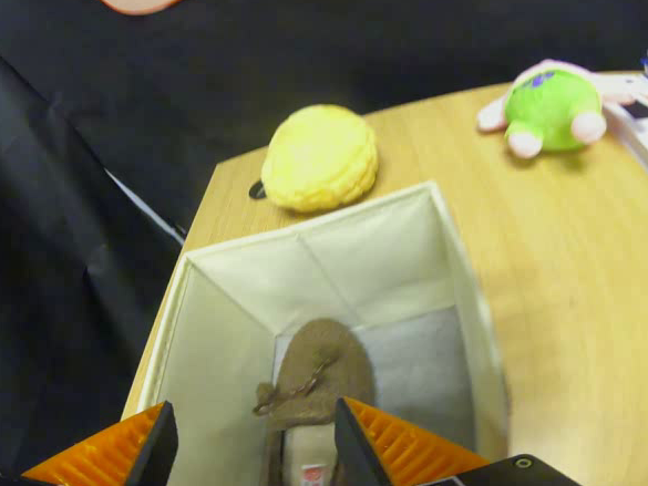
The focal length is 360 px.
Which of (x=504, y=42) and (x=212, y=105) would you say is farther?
(x=212, y=105)

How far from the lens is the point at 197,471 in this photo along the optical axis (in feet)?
0.64

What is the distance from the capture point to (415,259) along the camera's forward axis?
0.26m

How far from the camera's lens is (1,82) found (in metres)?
0.46

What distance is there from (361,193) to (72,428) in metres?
0.81

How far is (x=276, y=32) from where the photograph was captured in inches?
20.79

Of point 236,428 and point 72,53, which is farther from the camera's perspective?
point 72,53

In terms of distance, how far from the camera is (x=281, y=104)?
0.65m

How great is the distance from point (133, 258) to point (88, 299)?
0.15 meters

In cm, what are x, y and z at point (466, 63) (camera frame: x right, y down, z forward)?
(27.3, -36.2, 54.0)

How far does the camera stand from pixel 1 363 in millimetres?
459

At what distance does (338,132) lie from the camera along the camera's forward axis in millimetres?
414

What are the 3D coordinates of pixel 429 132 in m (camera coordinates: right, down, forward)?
(0.162, -0.186, 0.502)

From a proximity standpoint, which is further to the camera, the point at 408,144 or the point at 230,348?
the point at 408,144

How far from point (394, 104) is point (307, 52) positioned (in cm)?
19.2

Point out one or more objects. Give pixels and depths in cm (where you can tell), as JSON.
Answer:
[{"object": "yellow round plush", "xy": [320, 157], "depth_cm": 40.6}, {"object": "table", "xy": [574, 320]}, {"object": "open cream fabric storage box", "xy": [419, 226], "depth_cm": 23.4}]

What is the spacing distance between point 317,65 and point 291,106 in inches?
4.33

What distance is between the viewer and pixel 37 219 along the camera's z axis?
1.885 feet
